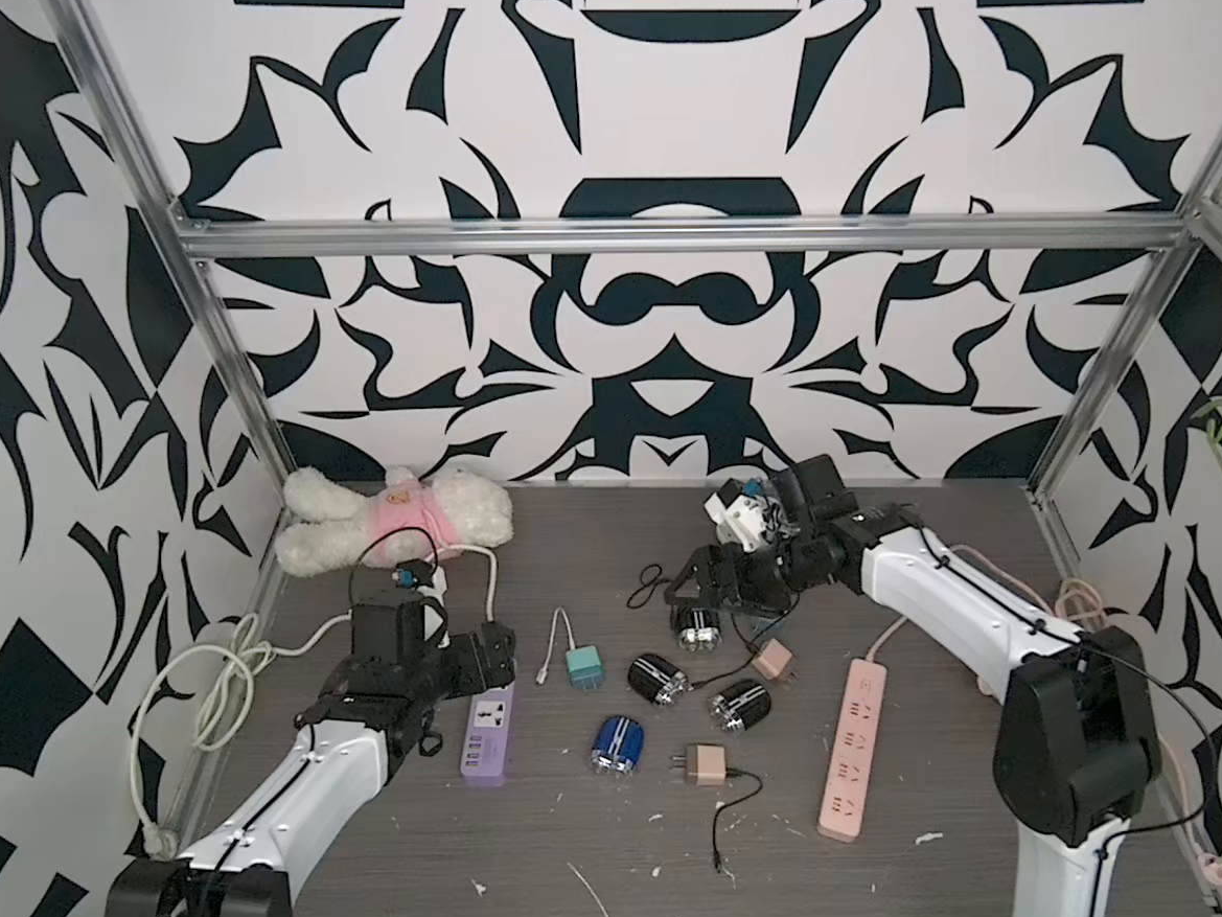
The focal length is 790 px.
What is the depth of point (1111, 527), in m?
1.12
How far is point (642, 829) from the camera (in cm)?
89.4
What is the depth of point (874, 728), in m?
0.94
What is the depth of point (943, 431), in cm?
119.4
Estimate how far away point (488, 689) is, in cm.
79.9
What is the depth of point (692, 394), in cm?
114.3
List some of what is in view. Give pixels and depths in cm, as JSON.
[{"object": "black cable of blue shaver", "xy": [733, 771], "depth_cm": 92.1}]
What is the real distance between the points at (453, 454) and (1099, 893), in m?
0.98
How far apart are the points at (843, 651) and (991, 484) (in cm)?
45.3
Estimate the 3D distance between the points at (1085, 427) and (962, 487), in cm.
18.7
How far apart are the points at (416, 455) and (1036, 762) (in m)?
0.97
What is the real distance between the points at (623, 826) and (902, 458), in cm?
71.8
